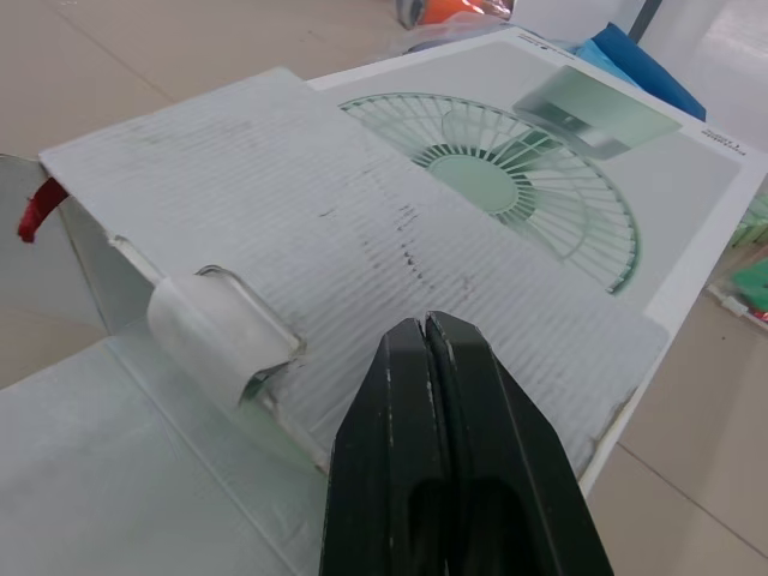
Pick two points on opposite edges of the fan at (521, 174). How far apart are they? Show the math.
Physical span ≈ 10.7 cm
Endpoints: (395, 93), (638, 250)
Apparent span = √((638 - 395)² + (250 - 93)²) = 289 px
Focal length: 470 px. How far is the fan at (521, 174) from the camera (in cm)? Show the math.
Depth = focal length · physical span / apparent span = 470 · 10.7 / 289 = 17.4 cm
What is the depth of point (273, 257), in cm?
11.5
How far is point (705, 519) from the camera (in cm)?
17.7
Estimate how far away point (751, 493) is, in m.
0.19
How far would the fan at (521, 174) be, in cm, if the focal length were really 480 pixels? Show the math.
Depth = focal length · physical span / apparent span = 480 · 10.7 / 289 = 17.8 cm
